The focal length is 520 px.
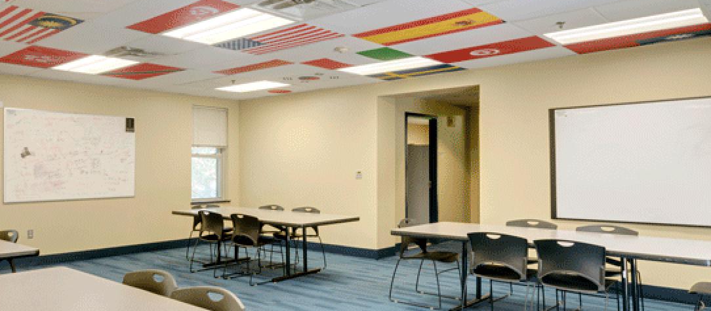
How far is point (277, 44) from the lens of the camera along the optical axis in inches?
210

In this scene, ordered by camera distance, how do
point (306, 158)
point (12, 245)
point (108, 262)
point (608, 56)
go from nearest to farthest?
1. point (12, 245)
2. point (608, 56)
3. point (108, 262)
4. point (306, 158)

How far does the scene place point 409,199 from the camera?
351 inches

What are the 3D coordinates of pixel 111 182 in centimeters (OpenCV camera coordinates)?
(-378, 42, 777)

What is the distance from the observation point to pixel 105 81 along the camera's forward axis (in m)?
7.32

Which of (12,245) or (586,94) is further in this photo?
(586,94)

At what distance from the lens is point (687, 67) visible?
5.54 m

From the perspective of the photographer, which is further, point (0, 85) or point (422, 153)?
point (422, 153)

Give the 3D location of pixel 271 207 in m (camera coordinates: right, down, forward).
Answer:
(-1.28, 0.79, 7.74)

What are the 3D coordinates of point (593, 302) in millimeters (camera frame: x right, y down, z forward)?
(2379, 1478, 5372)

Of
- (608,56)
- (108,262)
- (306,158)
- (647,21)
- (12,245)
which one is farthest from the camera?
(306,158)

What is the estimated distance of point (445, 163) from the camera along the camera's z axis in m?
9.96

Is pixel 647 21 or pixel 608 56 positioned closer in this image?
pixel 647 21

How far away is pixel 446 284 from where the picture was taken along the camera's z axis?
609 cm

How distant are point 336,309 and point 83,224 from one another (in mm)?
4632

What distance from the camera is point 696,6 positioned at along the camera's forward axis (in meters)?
4.41

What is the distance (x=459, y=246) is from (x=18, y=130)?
614cm

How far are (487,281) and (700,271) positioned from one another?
2.10 meters

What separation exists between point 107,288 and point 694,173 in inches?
217

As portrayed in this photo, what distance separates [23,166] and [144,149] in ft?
5.93

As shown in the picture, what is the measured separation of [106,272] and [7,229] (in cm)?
159

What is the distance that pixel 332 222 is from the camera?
19.9 feet

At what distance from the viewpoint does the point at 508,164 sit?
6657mm
